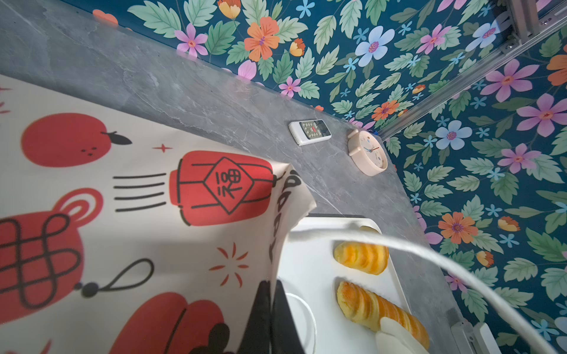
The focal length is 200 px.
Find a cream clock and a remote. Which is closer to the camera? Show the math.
Cream clock: pixel (367, 152), depth ≈ 54.9 cm
Remote: pixel (310, 132), depth ≈ 46.1 cm
Depths: 46.1 < 54.9
Closer: remote
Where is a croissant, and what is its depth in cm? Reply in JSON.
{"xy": [365, 257], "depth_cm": 34.4}
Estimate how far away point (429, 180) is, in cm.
66.3
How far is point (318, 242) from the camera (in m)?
0.349
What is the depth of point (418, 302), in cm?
44.3
